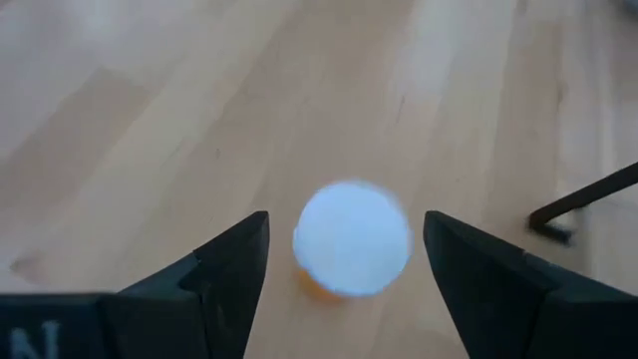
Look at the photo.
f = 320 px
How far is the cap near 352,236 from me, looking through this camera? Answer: Maybe 12.3 cm.
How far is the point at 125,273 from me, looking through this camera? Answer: Maybe 16.8 cm.
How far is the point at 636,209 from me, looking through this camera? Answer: Maybe 22.7 cm.
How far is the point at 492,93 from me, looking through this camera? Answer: Maybe 26.3 cm.
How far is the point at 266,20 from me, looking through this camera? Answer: Maybe 26.7 cm.
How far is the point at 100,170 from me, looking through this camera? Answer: Maybe 19.2 cm.
